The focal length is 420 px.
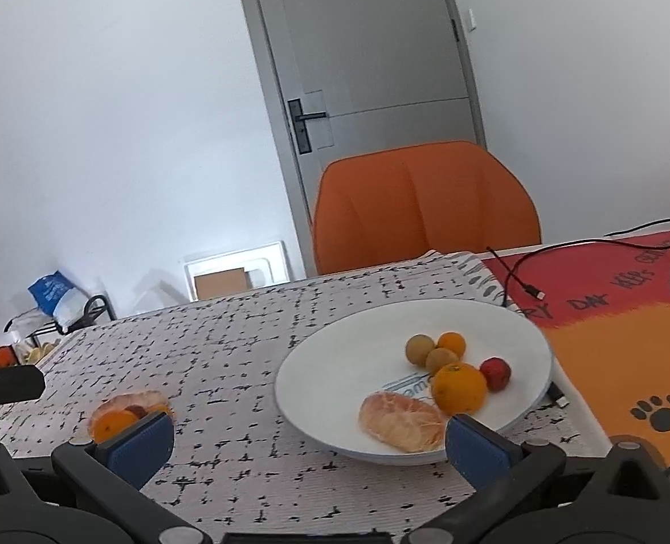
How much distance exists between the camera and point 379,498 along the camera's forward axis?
226mm

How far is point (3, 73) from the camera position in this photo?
1.53 metres

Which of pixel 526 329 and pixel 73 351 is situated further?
pixel 73 351

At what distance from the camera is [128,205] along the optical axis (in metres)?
1.80

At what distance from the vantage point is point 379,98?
168.3 cm

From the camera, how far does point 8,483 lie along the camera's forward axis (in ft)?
0.18

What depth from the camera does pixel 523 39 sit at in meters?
1.12

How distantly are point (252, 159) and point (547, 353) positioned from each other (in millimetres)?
1658

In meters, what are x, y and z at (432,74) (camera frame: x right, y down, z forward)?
(0.423, -0.847, 1.650)

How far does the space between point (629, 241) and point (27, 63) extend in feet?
8.00

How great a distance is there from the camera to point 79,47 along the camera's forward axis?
5.066ft

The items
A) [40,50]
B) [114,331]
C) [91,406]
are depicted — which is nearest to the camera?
[91,406]

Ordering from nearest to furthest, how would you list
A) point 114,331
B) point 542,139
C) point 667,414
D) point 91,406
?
1. point 667,414
2. point 91,406
3. point 114,331
4. point 542,139

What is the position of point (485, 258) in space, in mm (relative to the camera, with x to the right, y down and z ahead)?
(215, -22, 583)

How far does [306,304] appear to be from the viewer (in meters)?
0.53

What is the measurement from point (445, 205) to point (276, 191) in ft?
3.47

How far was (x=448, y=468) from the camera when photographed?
238 millimetres

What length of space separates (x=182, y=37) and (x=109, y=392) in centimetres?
170.7

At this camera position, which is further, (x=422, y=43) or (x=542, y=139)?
(x=422, y=43)

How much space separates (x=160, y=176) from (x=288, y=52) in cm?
78.2

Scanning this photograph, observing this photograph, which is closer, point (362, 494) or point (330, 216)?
point (362, 494)

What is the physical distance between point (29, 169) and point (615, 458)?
7.748ft

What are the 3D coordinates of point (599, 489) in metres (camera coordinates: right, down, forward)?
(0.051, 0.039, 0.060)
